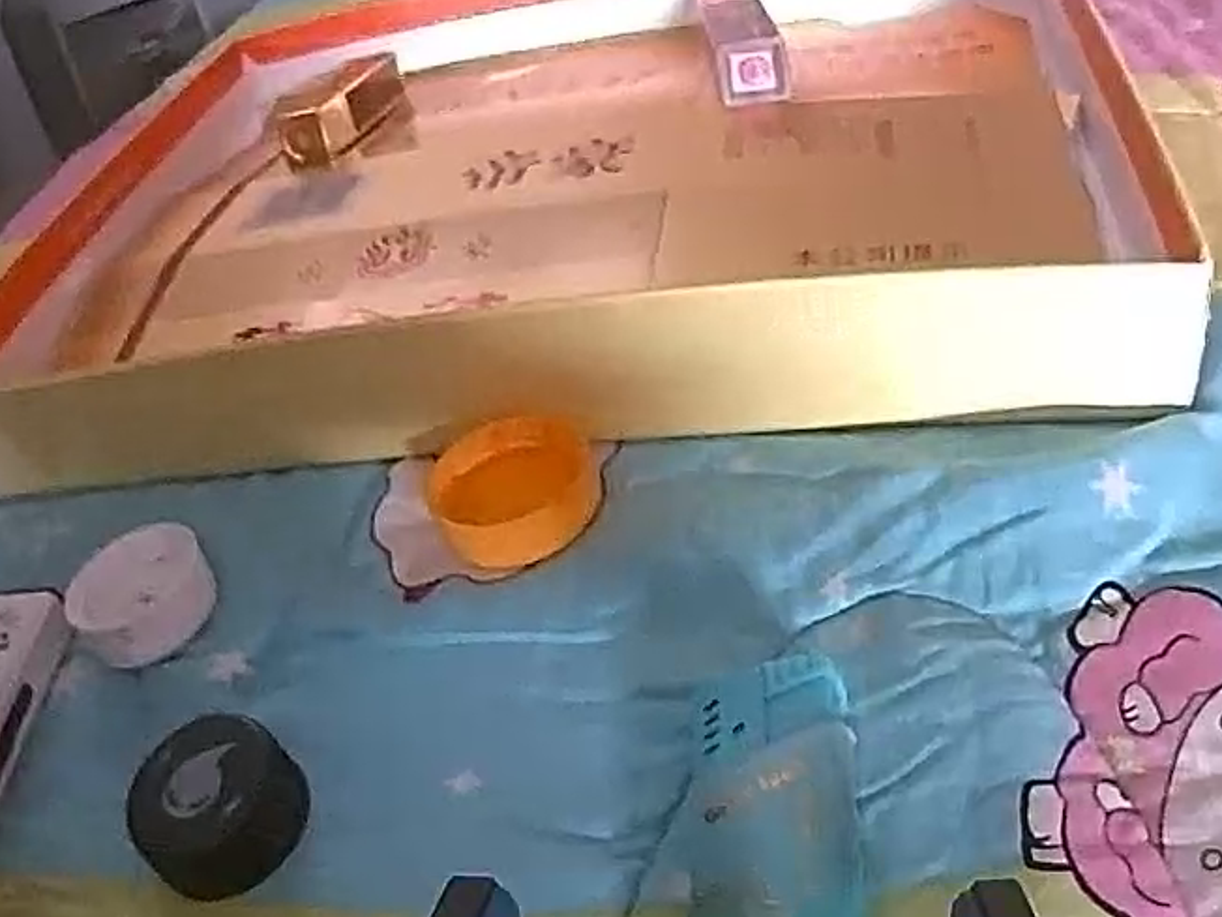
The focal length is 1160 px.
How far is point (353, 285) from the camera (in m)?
0.28
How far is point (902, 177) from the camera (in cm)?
27.1
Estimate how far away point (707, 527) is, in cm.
20.2
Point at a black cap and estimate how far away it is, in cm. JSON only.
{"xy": [218, 799], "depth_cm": 16.4}
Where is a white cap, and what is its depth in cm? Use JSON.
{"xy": [145, 597], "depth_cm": 19.9}
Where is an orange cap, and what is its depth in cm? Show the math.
Pixel: (508, 496)
Edges: (442, 528), (594, 452)
Apparent size = √((594 − 442)² + (528 − 452)²) = 170 px
Actual size ≈ 3.1 cm
Depth = focal length × actual size / apparent size = 1160 × 3.1 / 170 = 21.2 cm
